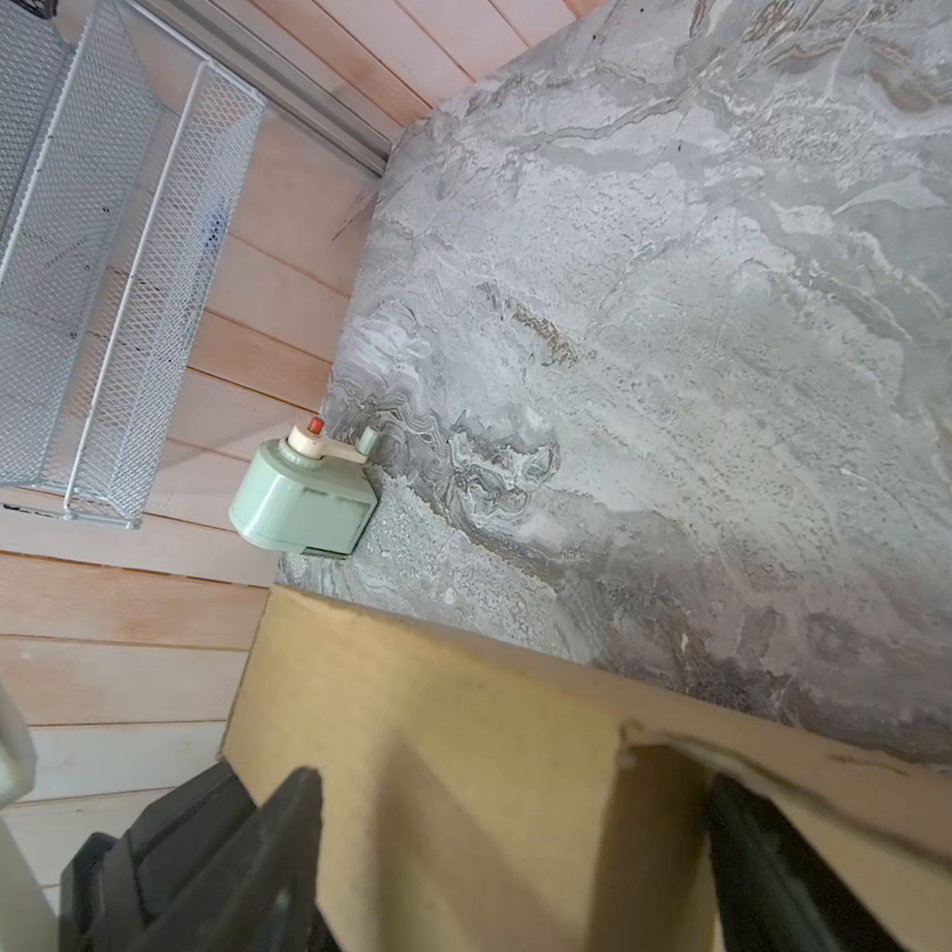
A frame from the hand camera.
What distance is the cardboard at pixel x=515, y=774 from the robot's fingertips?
0.021 m

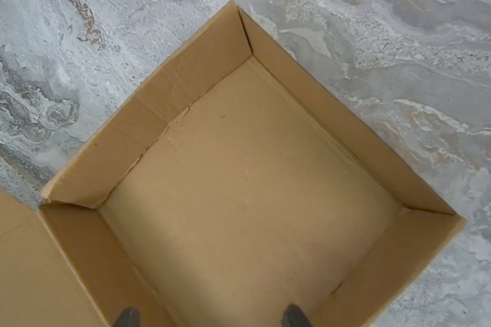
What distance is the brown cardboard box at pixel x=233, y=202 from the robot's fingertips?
0.120 m

